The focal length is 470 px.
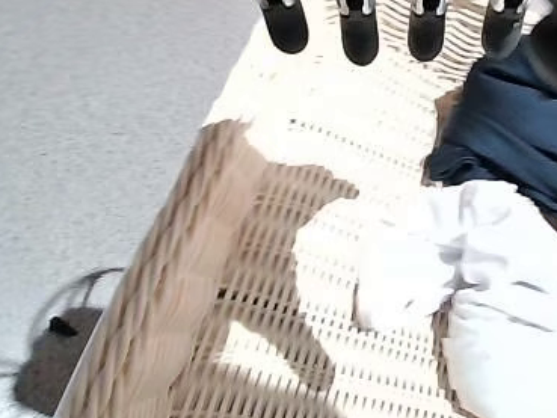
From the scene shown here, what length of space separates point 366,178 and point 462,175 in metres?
0.064

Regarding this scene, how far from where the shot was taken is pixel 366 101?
1.037ft

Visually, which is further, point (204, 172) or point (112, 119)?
point (112, 119)

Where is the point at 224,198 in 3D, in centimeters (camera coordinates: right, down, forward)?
(-2.6, -0.6, 24.1)

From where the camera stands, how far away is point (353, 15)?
0.156 meters

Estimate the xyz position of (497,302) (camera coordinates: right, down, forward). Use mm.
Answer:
(124, 54, 256)

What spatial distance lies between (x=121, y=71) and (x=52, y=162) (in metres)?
0.174

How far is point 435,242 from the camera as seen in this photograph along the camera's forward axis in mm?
277

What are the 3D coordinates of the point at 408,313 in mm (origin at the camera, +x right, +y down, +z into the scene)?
(76, 61, 272)

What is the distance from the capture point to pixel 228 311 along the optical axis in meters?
0.263

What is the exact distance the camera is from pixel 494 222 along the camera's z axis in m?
0.267

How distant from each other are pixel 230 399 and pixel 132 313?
8.2 centimetres

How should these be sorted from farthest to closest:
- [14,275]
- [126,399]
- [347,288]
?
1. [14,275]
2. [347,288]
3. [126,399]

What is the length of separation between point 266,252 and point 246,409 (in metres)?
0.080

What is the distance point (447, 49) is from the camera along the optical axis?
32.6cm

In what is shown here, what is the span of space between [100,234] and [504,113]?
0.592 m

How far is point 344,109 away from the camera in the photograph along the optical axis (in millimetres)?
310

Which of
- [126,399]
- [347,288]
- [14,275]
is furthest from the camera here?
[14,275]

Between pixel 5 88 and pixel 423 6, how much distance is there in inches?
29.13

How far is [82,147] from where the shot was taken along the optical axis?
2.457ft

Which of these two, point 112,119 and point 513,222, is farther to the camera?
point 112,119

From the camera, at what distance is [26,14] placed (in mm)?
783

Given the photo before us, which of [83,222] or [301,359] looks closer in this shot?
[301,359]
